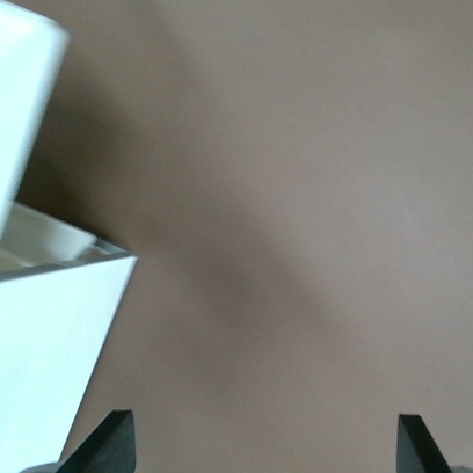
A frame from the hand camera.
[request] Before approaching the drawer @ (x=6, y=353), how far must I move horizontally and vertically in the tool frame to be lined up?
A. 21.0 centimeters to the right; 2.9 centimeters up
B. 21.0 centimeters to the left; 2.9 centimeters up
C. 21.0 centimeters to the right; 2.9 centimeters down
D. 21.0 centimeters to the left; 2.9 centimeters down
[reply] D.
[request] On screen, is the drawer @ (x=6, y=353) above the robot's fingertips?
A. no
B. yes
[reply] B.
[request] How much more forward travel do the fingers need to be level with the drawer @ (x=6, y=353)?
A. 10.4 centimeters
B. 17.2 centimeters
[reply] B.
